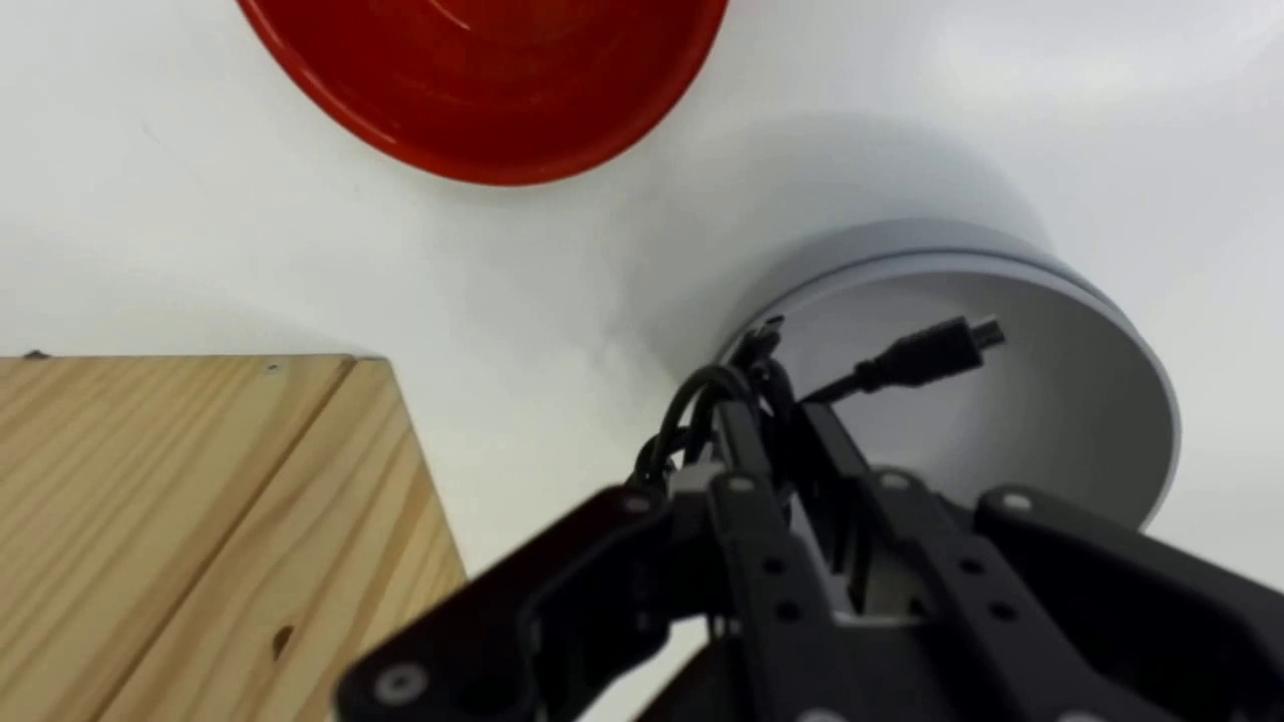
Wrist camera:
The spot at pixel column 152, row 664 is 175 mm above the work surface.
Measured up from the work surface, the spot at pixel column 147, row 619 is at 162 mm.
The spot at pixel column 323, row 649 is 137 mm above the work surface.
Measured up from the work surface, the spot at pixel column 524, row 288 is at 0 mm.
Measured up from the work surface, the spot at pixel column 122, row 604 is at 159 mm.
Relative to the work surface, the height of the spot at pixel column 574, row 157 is 47 mm.
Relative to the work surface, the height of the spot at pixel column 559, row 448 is 0 mm.
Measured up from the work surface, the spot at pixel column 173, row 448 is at 78 mm.
